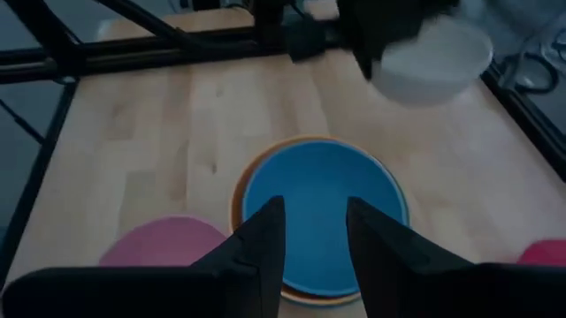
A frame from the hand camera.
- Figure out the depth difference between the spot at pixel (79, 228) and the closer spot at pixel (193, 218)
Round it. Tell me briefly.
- That's about 7 centimetres.
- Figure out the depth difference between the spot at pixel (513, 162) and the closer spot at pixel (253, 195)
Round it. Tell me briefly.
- That's about 14 centimetres.
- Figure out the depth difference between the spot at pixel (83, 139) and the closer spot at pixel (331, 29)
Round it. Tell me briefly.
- That's about 14 centimetres.
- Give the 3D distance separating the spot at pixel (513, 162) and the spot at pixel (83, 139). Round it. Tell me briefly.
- They're about 65 centimetres apart.
